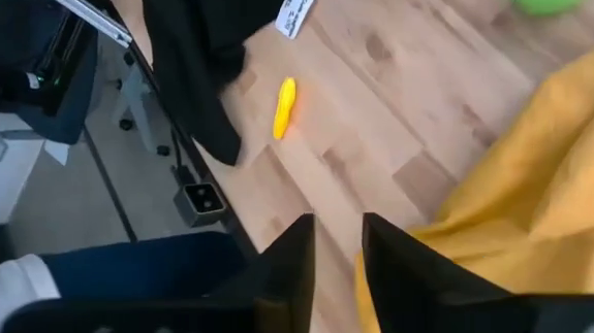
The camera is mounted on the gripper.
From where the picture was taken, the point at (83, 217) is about 2348 millimeters away.
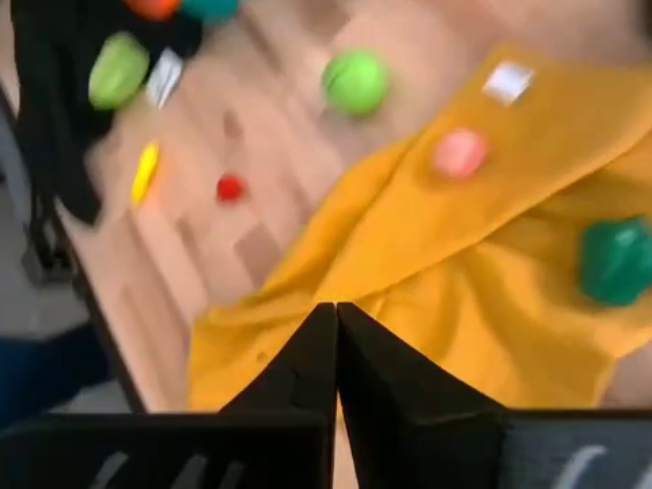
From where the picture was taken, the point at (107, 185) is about 489 millimeters away.
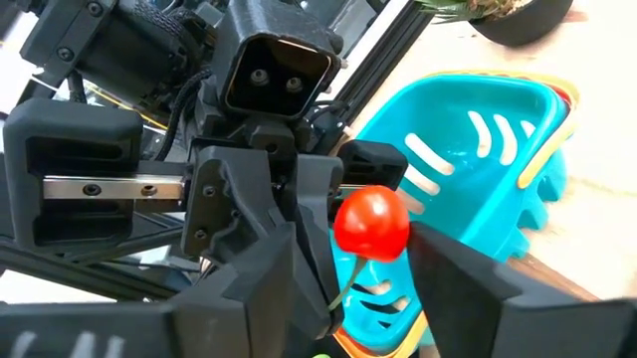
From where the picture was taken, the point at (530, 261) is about 247 millimeters away.
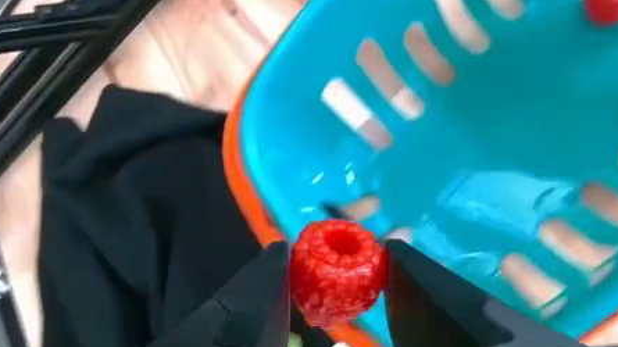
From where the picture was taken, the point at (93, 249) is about 301 millimeters away.
